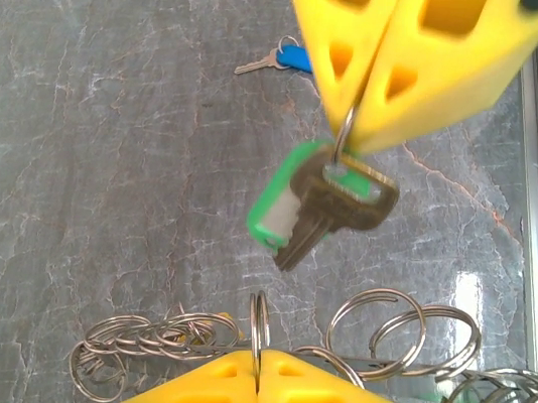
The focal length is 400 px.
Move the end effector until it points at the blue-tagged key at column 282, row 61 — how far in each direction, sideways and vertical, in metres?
right: 0.020 m, then up: 0.051 m
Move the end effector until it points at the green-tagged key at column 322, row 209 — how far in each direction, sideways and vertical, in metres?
right: 0.016 m, then up: 0.032 m
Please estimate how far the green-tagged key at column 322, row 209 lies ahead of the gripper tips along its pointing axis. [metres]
0.022 m
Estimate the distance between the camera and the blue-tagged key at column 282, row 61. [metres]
0.325 m
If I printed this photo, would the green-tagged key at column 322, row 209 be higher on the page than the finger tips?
yes
